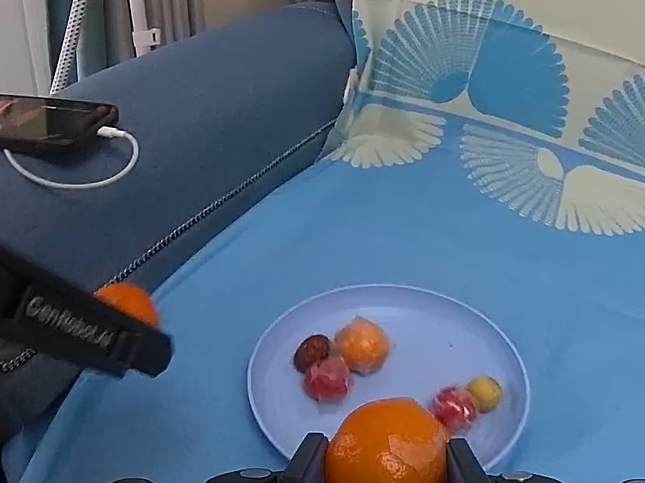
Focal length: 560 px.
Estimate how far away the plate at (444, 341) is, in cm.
40.9
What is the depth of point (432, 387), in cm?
41.7
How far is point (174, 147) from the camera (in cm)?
46.1
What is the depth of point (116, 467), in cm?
34.4
